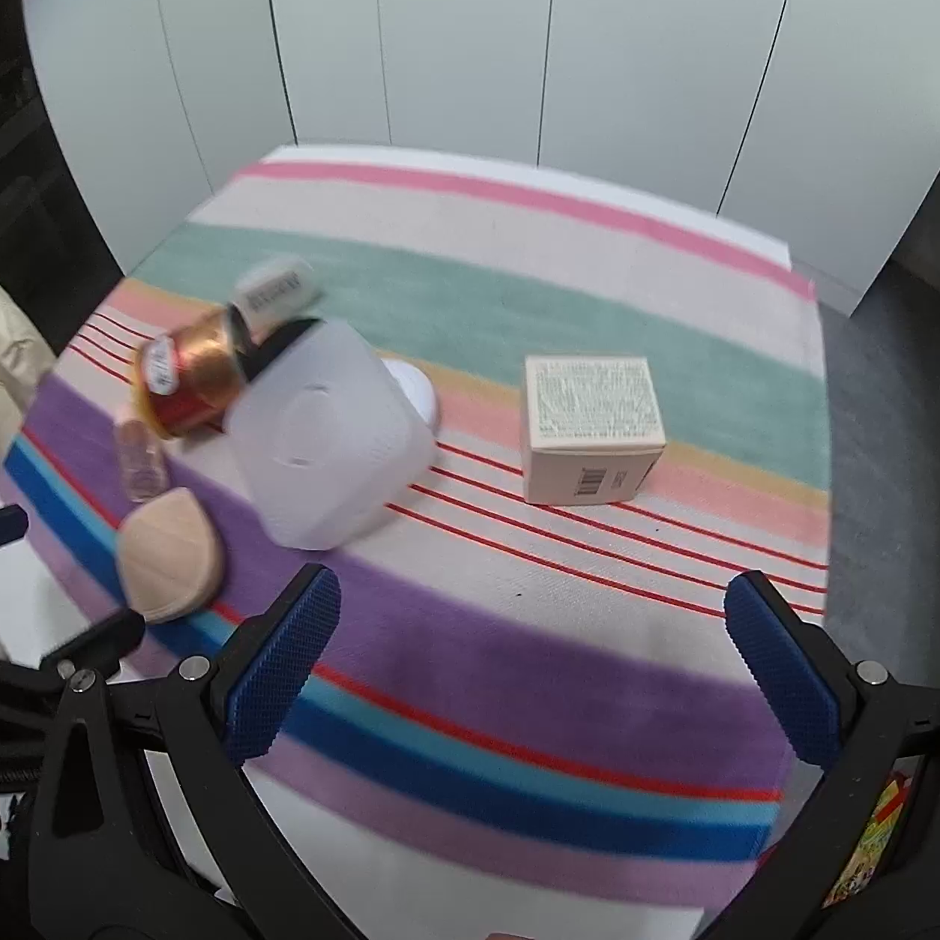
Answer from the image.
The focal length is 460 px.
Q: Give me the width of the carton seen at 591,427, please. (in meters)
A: Probably around 0.053 m.
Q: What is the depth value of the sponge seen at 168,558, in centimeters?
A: 15.9 cm from the camera.
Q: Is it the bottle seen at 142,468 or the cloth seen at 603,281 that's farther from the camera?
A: The farther one is the cloth.
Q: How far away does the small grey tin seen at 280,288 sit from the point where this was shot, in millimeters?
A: Close to 238 mm.
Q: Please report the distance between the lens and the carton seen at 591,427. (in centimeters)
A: 16.8 cm.
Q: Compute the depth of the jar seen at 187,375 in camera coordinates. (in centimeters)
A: Roughly 17.7 cm from the viewpoint.
